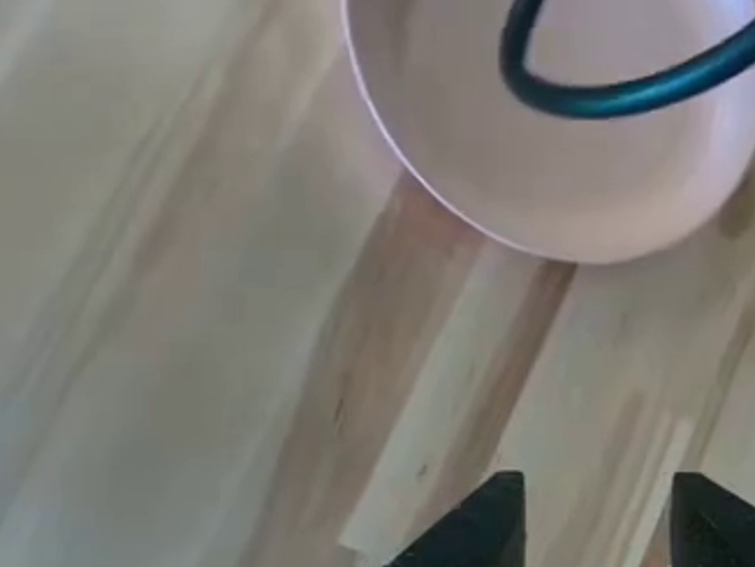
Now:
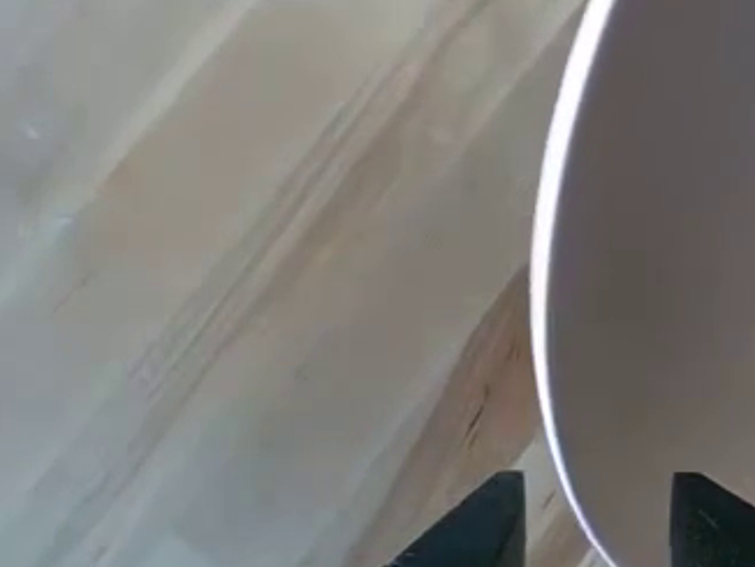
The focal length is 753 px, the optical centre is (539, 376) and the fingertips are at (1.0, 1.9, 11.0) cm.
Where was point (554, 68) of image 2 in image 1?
[352, 65]
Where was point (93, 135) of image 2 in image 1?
out of view
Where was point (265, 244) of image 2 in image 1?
[98, 266]
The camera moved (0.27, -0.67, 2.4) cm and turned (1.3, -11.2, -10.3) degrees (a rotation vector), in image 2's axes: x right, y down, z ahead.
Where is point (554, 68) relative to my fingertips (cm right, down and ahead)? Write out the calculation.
Same point in image 1: (352, 65)
Lens distortion: small
With the camera's turn undone = (352, 65) rotated by (-1.3, 11.2, 10.3) degrees = (558, 77)
Shift in y = 77 − 68 = 9 px, too small to triangulate
Estimated depth ≈ 29.2 cm
Right of the camera = (x − centre x) × depth ÷ focal length = (554 − 539) × 29.2 ÷ 753 = 0.6 cm
Down from the camera = (y − centre y) × depth ÷ focal length = (68 − 376) × 29.2 ÷ 753 = -11.9 cm
From the fingertips = (right, down, depth) − fingertips = (0.6, -11.9, 29.2) − (1.0, 1.9, 11.0) = (-0.4, -13.8, 18.2) cm
Between the fingers? no
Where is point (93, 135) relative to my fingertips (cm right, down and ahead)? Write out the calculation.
Same point in image 1: out of view, so can't triangulate
Estimated depth ≈ 26.0 cm
Right of the camera ≈ -15.6 cm
Down from the camera ≈ -8.4 cm
From the fingertips = (right, down, depth) − fingertips = (-15.6, -8.4, 26.0) − (1.0, 1.9, 11.0) = (-16.6, -10.3, 15.0) cm
Between the fingers? no
